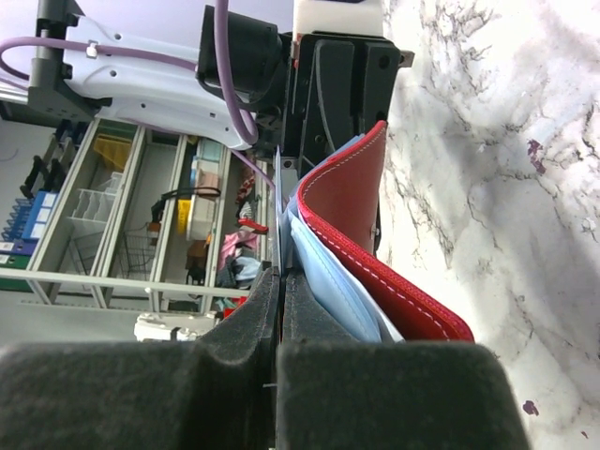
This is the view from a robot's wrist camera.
In terms of distance to the camera, between point [363, 214] and point [504, 72] the larger belongs to point [504, 72].
The distance of point [363, 214] from point [85, 415] is about 15.9 centimeters.
Looking through the camera, point [63, 46] is about 32.0 centimeters away.
